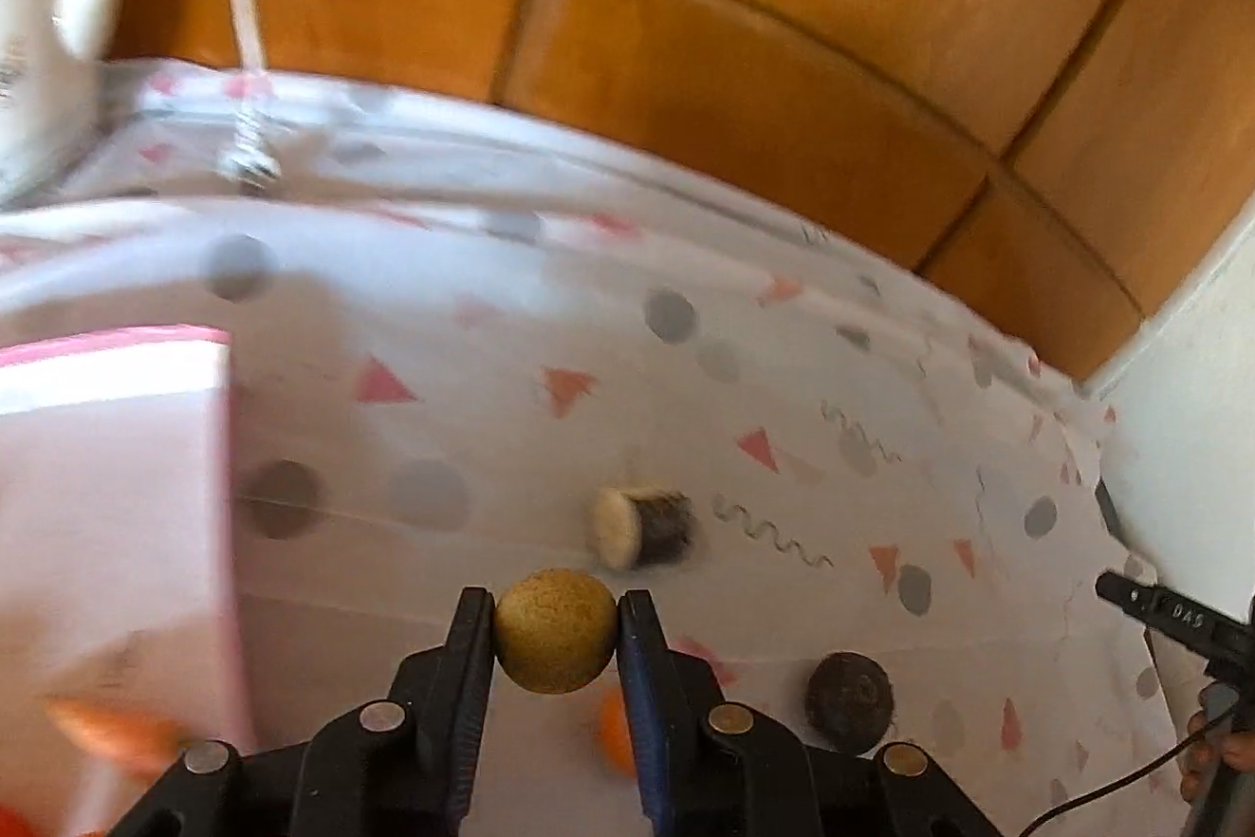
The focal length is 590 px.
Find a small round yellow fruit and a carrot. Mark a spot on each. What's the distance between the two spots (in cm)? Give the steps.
Small round yellow fruit: pixel (554, 623), depth ≈ 10.5 cm
Carrot: pixel (138, 739), depth ≈ 11.5 cm
Gap across the image ≈ 12.2 cm
Depth gap = 11.5 - 10.5 = 1.0 cm
Distance = √(gap across the image² + depth gap²) = √(12.2² + 1.0²) = 12.2 cm
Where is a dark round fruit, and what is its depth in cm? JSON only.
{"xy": [849, 697], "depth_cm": 19.7}
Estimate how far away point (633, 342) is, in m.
0.295
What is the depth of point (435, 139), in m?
0.332
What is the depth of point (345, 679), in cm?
16.5
